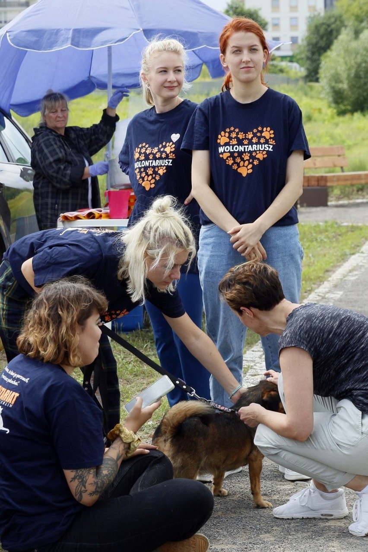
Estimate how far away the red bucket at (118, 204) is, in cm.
544.1
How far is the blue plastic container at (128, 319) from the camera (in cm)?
610.2
